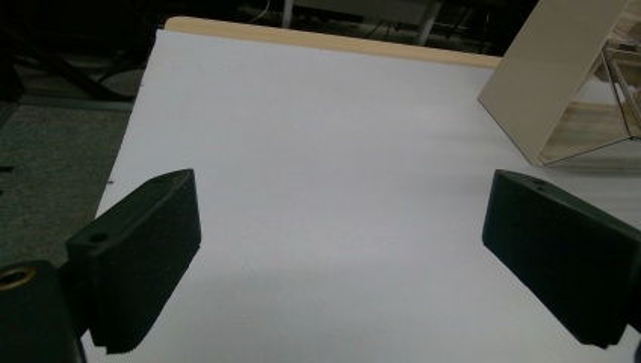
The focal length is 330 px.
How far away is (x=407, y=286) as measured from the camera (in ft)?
0.739

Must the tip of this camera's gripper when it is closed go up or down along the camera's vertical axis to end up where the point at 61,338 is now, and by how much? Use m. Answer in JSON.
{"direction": "down", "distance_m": 0.019}

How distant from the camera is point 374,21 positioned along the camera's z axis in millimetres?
1857

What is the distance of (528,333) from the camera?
0.722 ft

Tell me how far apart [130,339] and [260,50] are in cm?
39.3

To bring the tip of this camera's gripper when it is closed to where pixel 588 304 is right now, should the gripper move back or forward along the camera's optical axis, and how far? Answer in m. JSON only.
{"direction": "back", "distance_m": 0.039}

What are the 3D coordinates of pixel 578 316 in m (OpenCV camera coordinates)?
(0.059, 0.031, 0.075)

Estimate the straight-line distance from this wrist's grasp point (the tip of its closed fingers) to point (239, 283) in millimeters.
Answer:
124

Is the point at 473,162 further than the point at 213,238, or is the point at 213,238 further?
the point at 473,162

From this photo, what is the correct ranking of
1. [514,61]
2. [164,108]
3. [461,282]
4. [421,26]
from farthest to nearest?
1. [421,26]
2. [514,61]
3. [164,108]
4. [461,282]

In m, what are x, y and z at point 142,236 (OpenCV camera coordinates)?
(-0.036, 0.011, 0.066)

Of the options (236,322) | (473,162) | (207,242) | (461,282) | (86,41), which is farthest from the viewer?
(86,41)

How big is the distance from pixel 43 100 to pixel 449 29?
2.000 meters

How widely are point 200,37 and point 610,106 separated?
0.441m

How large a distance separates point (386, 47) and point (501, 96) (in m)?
0.197

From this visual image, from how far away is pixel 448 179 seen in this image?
1.026 feet

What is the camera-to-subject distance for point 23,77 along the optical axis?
3.813 ft

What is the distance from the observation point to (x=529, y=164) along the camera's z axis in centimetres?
35.8

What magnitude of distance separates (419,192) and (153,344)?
8.88 inches

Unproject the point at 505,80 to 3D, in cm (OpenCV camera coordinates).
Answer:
(22.2, -12.1, 39.1)

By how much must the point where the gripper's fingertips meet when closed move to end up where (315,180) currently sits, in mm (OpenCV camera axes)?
(-14, -3, 163)

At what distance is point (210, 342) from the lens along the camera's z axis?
6.96 inches

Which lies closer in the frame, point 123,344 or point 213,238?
point 123,344

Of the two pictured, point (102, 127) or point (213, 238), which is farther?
point (102, 127)

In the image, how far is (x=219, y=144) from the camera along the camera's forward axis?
280 mm

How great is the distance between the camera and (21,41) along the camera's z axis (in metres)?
0.996

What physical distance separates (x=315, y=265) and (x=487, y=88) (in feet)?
1.120
